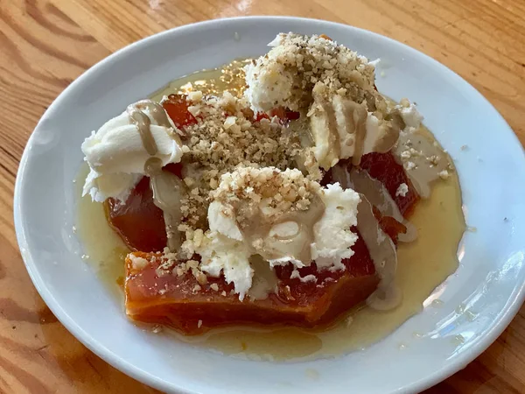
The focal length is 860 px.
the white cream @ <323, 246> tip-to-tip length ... 6 cm.
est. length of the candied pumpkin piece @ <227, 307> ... 9 cm.
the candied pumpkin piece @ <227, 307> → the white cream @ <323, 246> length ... 4 cm.
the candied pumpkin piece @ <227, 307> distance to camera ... 31 cm.
